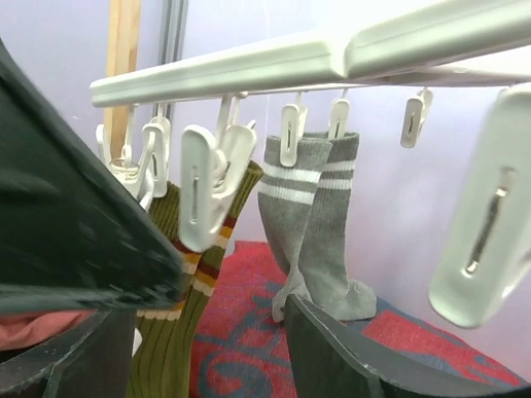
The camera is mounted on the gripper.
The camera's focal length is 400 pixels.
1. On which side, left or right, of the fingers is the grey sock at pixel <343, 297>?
Right.
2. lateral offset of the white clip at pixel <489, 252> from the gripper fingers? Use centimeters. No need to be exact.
Right by 6 cm.
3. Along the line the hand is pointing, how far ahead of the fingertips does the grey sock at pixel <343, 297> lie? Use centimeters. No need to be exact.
18 cm.
